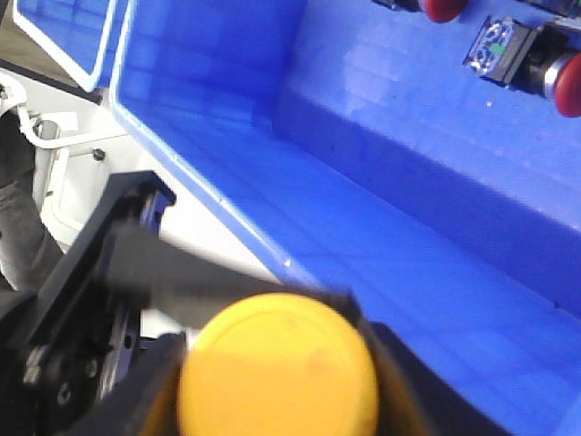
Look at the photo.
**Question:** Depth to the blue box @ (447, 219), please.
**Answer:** ~0.389 m

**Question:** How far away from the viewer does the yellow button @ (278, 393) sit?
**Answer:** ~0.091 m

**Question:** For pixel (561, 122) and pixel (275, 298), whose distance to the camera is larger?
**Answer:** pixel (561, 122)

